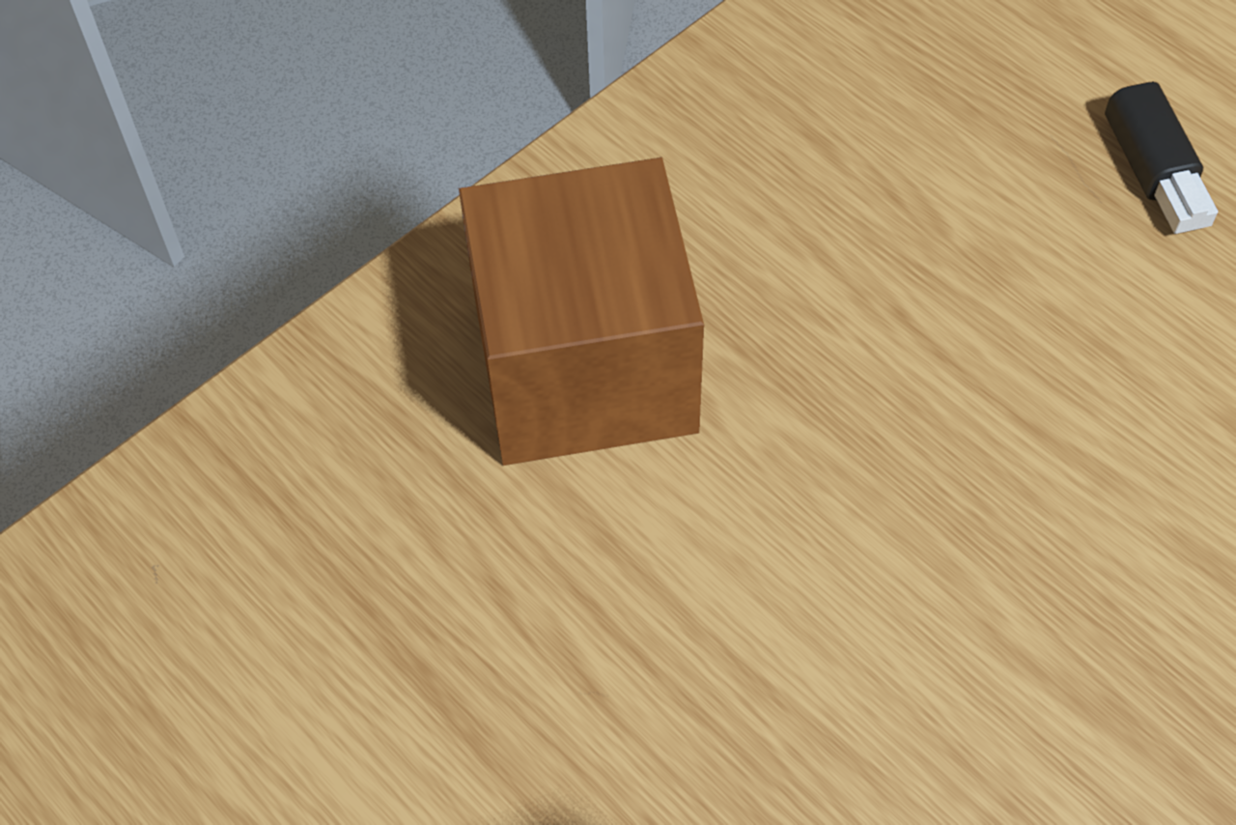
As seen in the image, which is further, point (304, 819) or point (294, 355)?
point (294, 355)

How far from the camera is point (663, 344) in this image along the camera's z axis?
1.467 ft

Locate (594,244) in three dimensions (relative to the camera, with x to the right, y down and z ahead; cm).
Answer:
(-0.6, -4.3, 45.5)

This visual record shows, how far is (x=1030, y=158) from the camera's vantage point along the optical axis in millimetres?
537

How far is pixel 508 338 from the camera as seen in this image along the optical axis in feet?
1.446

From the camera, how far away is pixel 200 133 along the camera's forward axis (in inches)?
67.91

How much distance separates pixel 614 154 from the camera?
21.28 inches

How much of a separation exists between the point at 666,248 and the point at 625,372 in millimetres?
33

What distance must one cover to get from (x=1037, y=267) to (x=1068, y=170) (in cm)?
3.8

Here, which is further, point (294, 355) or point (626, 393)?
point (294, 355)

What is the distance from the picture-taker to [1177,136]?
1.710 feet

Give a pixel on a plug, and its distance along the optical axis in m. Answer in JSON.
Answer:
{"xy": [1161, 155], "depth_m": 0.518}

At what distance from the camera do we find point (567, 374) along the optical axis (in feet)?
1.479

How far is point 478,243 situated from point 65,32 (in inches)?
41.40

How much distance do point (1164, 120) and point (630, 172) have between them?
0.556ft

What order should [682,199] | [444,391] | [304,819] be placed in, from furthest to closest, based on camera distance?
1. [682,199]
2. [444,391]
3. [304,819]

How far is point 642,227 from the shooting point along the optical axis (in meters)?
0.458

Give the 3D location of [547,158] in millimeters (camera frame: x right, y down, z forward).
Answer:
(-22, -77, 540)
